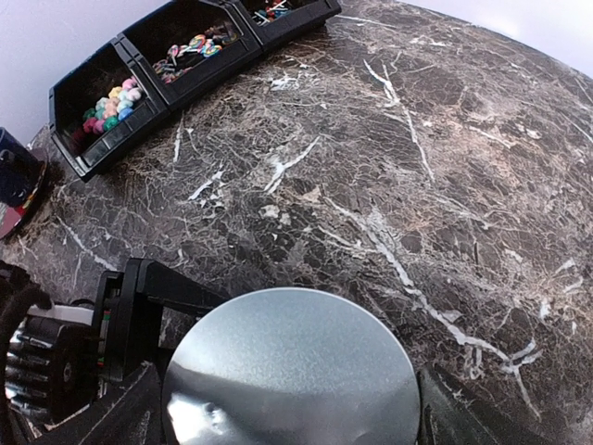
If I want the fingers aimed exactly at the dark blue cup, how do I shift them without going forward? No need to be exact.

left 0.35 metres; up 0.02 metres

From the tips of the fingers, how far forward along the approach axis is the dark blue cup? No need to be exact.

0.25 metres

